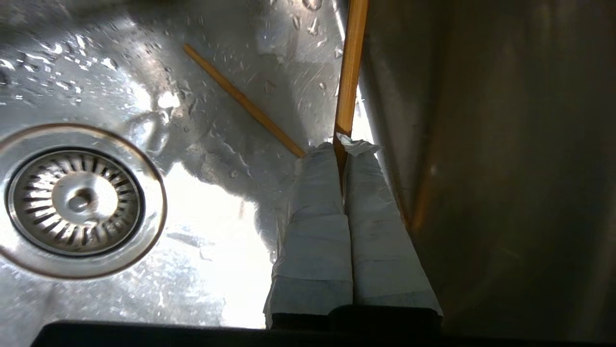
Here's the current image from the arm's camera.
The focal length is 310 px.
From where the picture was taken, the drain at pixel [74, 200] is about 23.3 cm away.
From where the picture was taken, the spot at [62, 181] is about 23.0 cm away.
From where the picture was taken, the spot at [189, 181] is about 24.9 cm away.
